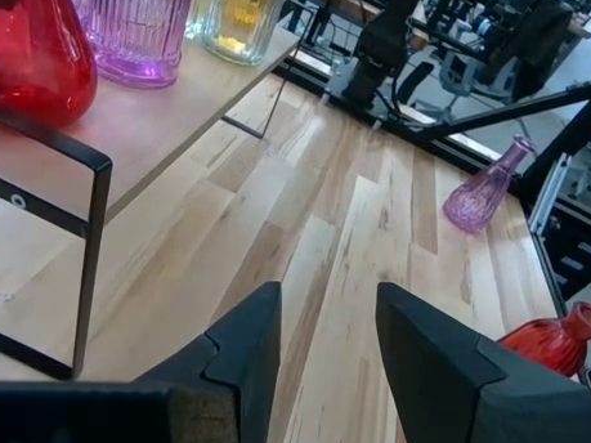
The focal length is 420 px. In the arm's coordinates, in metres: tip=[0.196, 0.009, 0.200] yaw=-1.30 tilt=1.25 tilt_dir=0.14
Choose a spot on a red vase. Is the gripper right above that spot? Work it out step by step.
Red vase: at (549, 340)
Where the gripper would land: below the picture
Error right in the picture: about 0.302 m
Error up in the picture: about 0.163 m
Picture right, in the arm's axes = (cos(yaw), sin(yaw)) = (cos(-1.30), sin(-1.30)) = (0.267, -0.964)
Picture up, in the arm's axes = (-sin(yaw), cos(yaw)) = (0.964, 0.267)
Move = error right * picture right + error up * picture up = 0.302 * (0.267, -0.964) + 0.163 * (0.964, 0.267) = (0.238, -0.248) m
Goal = tip + move = (0.196, 0.009) + (0.238, -0.248) = (0.434, -0.239) m
Length of the move = sqrt(0.238^2 + (-0.248)^2) = 0.344 m
Lined up (within 0.02 m)? 0.344 >= 0.02, so no
